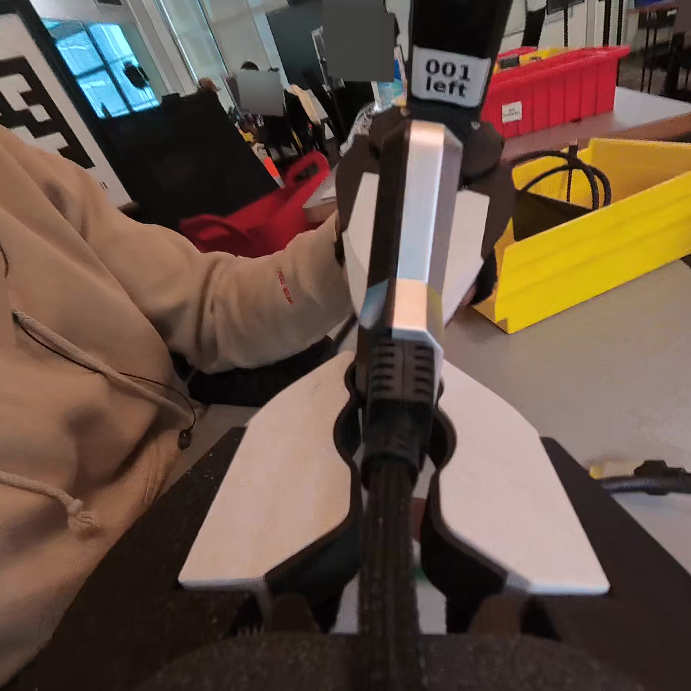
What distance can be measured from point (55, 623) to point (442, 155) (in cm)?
38.2

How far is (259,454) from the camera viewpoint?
0.287 ft

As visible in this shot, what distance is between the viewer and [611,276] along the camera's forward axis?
41.0 cm

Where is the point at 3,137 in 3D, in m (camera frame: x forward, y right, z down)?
(0.404, -0.284, -0.172)

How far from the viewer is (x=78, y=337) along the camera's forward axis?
385 millimetres

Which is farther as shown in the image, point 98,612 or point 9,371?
point 9,371

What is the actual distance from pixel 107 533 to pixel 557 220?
0.553 m

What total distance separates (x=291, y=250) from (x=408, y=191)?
298mm

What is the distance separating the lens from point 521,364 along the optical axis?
0.373 metres

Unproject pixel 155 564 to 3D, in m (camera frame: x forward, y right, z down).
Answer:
(0.066, -0.030, 0.035)

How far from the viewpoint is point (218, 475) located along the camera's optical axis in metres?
0.083

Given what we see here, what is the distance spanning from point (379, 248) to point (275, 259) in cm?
31.6

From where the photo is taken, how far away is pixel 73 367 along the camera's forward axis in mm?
370

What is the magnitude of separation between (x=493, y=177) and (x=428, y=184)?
0.145 meters

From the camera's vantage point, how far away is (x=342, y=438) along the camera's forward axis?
0.311ft

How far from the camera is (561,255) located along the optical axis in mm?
374

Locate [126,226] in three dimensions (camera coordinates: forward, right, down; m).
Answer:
(0.451, -0.213, -0.116)

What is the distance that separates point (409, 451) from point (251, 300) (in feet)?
1.168

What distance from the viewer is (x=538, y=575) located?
0.188 ft
